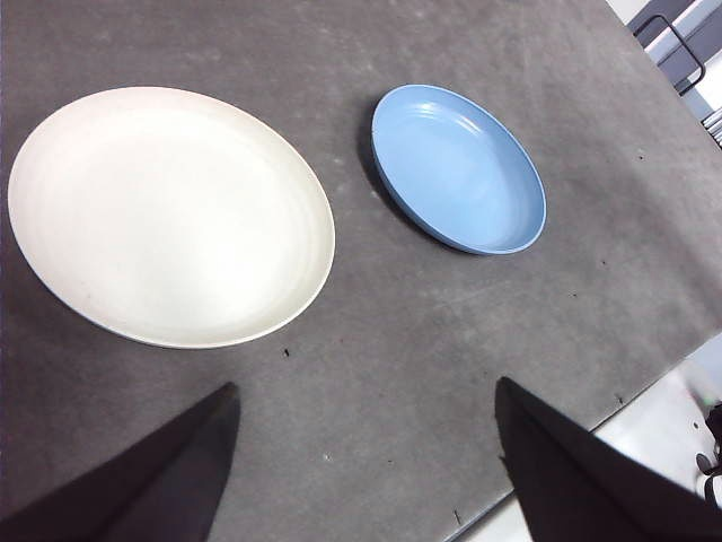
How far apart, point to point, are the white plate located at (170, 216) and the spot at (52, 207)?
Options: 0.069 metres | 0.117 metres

0.069 metres

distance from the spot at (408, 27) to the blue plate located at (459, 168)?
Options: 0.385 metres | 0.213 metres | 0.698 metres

0.213 metres

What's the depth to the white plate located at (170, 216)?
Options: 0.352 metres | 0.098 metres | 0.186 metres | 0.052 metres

0.352 metres

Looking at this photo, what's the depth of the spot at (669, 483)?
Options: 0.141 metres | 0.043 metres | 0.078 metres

0.078 metres

